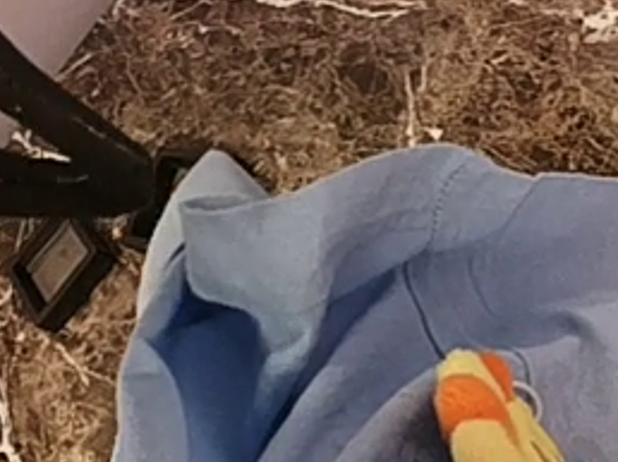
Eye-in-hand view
**Roughly how much farther back than the spot at (41, 92) is the spot at (444, 44)? [centimeters]**
My estimate is 31.5 cm.

**For this image, determine the depth of the spot at (482, 135). [centimeters]**
Close to 43.2 cm.

**Would you say the spot at (188, 8) or the spot at (580, 82) is farther from the camera?**
The spot at (188, 8) is further.

**How much distance separates the camera from the spot at (468, 104)? [centimeters]**
Roughly 44.4 cm from the viewpoint.

